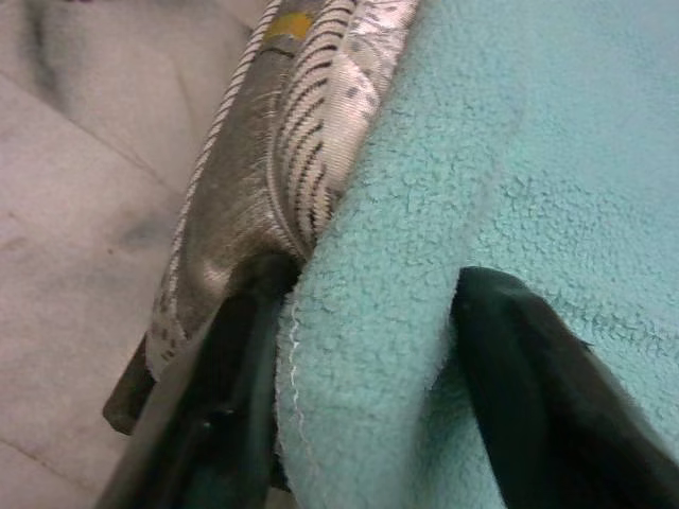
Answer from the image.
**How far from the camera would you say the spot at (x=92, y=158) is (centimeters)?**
52.3 centimeters

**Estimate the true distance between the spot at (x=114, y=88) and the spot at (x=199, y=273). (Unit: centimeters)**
57.1 centimeters

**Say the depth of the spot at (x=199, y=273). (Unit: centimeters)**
10.9 centimeters

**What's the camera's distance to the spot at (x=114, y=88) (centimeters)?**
56.2 centimeters

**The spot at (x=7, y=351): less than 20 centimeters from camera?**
no

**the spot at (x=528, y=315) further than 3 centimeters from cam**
yes

